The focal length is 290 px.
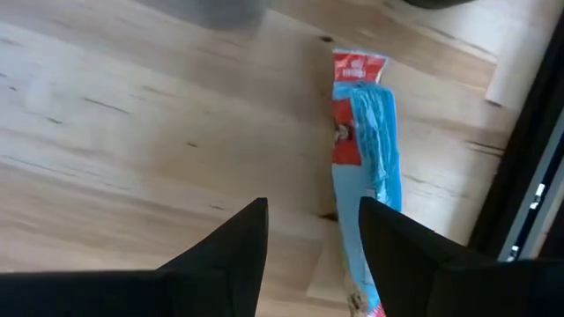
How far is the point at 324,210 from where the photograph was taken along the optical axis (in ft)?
0.495

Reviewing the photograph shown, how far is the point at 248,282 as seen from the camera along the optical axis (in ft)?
0.238

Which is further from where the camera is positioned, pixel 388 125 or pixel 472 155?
pixel 472 155

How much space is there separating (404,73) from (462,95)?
0.121 ft

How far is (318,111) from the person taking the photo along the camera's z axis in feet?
0.463

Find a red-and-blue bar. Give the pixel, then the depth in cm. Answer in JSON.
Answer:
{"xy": [361, 158], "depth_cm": 12.5}

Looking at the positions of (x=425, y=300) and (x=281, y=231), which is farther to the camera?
(x=281, y=231)

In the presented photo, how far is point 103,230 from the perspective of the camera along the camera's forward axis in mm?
133

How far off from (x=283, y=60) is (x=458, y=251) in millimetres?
105

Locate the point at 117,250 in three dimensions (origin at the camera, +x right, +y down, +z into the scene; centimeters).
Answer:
(-8.1, 4.4, 13.6)

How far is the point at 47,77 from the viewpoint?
119 millimetres

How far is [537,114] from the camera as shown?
6.16 inches

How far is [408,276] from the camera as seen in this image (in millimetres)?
69

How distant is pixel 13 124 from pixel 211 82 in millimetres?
84

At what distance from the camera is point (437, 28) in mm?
144

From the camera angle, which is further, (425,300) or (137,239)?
(137,239)

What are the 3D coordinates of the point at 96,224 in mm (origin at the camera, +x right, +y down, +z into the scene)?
(-88, 30, 132)

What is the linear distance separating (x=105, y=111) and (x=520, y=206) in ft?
0.701
